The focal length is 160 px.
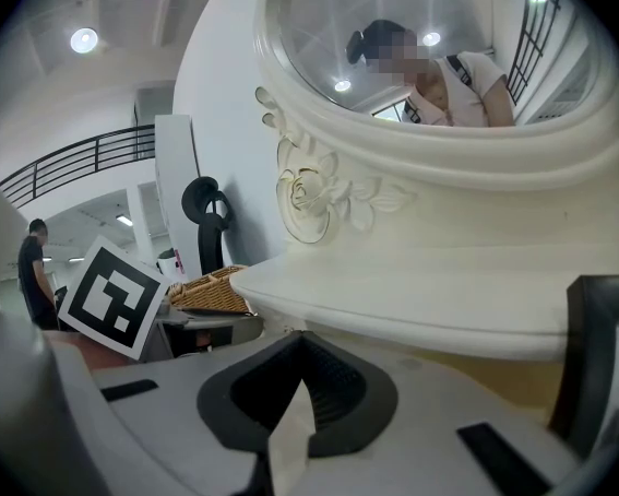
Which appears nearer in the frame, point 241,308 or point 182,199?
point 241,308

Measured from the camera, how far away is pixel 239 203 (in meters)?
0.542

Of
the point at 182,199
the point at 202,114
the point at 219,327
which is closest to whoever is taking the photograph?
the point at 219,327

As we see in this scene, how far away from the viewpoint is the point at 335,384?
2.74 inches

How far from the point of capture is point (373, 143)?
0.472 feet

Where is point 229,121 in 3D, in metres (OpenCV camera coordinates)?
(-0.257, -0.418, 0.434)

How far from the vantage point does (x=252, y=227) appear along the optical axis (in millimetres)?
520

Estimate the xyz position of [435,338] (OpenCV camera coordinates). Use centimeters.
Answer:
(6.3, 4.4, 6.5)

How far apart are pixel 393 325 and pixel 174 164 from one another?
1301mm

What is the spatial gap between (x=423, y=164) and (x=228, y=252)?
0.861m

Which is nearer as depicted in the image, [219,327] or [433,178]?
[433,178]

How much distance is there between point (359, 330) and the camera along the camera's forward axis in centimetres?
9.5

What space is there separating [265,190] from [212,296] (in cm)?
27.5

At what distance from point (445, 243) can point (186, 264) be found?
113.3 centimetres

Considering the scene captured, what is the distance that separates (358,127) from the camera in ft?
0.481

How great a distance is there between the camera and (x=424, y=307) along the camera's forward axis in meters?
0.086

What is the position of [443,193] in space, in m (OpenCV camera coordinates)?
(0.119, -0.048, 0.121)

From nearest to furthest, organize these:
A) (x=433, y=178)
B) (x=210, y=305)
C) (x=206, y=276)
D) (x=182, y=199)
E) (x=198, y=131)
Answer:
(x=433, y=178)
(x=210, y=305)
(x=206, y=276)
(x=182, y=199)
(x=198, y=131)

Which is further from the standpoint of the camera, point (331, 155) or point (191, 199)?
point (191, 199)

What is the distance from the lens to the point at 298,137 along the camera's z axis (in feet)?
0.709

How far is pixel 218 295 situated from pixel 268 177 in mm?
283

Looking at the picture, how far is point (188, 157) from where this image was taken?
87.1cm

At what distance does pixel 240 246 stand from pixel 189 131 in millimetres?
1015
